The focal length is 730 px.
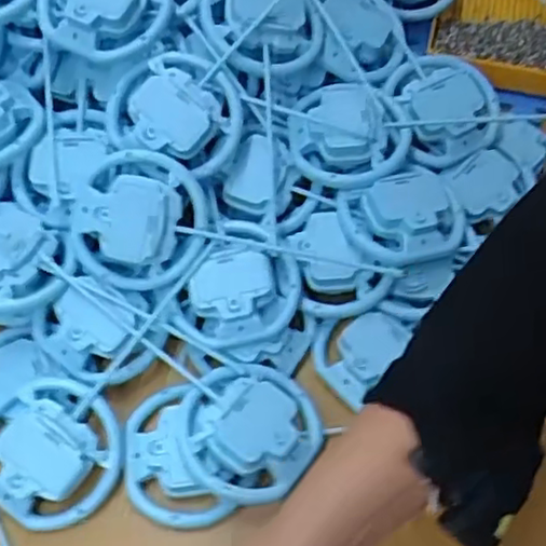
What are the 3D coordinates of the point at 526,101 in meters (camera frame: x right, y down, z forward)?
(0.266, -0.180, 0.754)

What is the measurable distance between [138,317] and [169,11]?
247 millimetres

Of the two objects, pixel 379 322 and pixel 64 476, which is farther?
pixel 379 322

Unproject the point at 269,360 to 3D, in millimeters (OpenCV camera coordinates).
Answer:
(-3, 69, 576)

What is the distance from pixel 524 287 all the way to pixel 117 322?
0.301m

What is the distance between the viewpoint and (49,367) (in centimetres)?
56.1

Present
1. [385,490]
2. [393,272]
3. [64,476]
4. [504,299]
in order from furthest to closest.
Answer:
1. [393,272]
2. [64,476]
3. [504,299]
4. [385,490]

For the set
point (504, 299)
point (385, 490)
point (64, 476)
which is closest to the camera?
point (385, 490)

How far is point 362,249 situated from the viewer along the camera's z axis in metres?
0.579

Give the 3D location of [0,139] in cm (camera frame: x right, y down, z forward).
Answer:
(-21.6, -10.6, 57.6)

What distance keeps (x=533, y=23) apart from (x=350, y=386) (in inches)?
19.36

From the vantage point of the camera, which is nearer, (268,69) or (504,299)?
(504,299)

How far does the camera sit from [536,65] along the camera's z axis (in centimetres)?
74.4

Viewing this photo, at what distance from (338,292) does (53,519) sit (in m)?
0.272

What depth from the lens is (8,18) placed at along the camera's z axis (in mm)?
594

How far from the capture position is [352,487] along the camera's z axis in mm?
379

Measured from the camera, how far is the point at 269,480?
0.518 meters

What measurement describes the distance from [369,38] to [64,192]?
0.994ft

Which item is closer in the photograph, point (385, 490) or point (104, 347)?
point (385, 490)

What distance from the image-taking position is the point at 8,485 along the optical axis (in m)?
0.520

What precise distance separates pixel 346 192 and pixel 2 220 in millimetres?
275

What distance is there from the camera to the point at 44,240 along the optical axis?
0.576 metres

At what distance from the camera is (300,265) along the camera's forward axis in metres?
0.585
